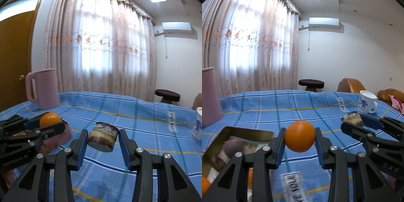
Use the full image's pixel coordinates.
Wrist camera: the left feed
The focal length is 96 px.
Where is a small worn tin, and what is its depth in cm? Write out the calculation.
Location: (103, 136)
Opposite edges: (90, 132), (115, 141)
Apparent size = sqrt((115 - 90)**2 + (141 - 132)**2) = 27 px
Physical size ~ 3.1 cm
Depth = focal length * physical size / apparent size = 96 * 3.1 / 27 = 11.0 cm
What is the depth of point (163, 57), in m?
1.813
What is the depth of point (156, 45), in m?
1.816
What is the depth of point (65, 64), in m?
0.981
